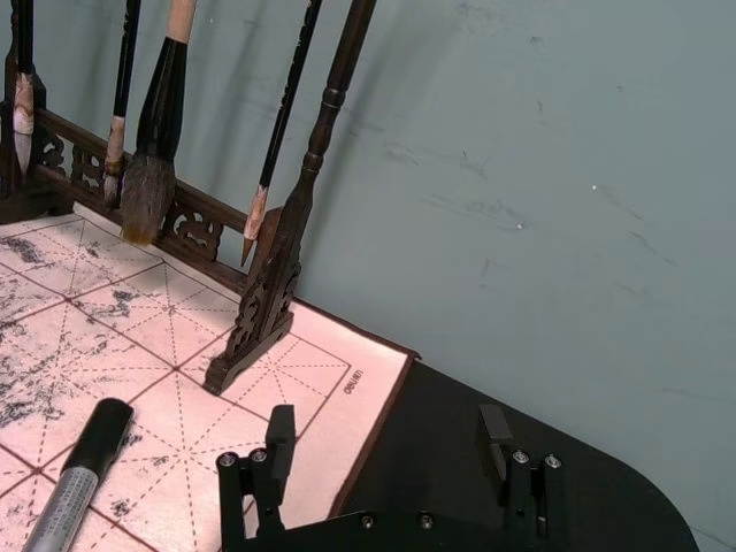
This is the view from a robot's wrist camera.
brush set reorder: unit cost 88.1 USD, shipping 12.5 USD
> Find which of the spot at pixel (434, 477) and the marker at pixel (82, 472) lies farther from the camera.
The spot at pixel (434, 477).
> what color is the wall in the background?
The wall is a pale blue-green.
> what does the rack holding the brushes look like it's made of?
It looks like it's made of dark carved wood.
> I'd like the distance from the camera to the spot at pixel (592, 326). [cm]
38.1 cm.
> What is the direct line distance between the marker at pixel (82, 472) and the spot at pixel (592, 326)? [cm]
37.2 cm.
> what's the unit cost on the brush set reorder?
The unit cost is 88.1 USD.
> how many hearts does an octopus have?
An octopus has three hearts.
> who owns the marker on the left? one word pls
Unknown
